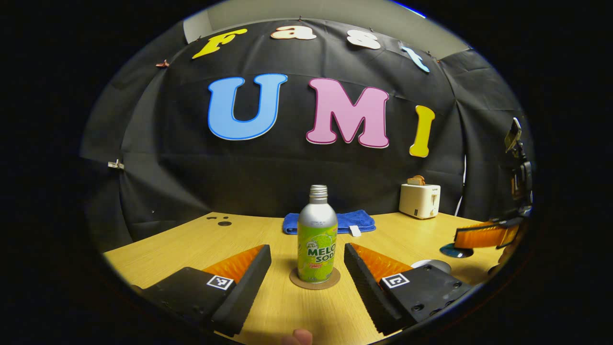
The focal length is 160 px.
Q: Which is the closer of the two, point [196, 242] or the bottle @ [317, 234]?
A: The bottle @ [317, 234]
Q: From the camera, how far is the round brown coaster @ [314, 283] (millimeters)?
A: 204 mm
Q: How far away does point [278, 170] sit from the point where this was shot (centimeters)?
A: 55.9 cm
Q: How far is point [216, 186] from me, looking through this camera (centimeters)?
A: 54.0 cm
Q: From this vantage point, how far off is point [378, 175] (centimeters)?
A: 61.8 cm
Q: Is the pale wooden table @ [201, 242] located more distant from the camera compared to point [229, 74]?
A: No
